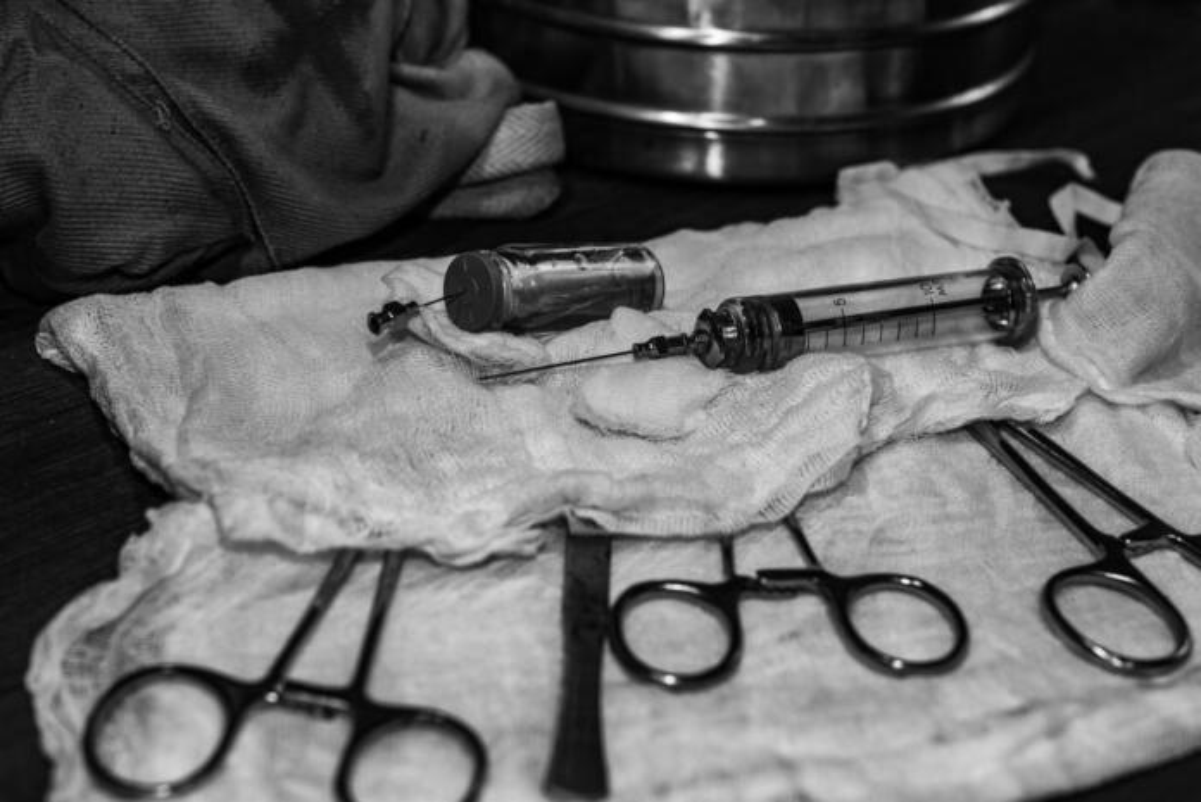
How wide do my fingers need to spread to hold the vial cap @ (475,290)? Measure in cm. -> About 2.0cm, judging by the image.
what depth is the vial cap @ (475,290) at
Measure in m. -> It's about 0.467m away.
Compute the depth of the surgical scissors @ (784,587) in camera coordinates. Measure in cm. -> Approximately 40.6cm.
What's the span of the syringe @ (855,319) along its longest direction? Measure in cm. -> It measures roughly 15.3cm.
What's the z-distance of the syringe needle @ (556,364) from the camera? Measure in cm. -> 46.0cm from the camera.
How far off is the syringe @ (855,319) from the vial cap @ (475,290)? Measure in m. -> Roughly 0.095m in a straight line.
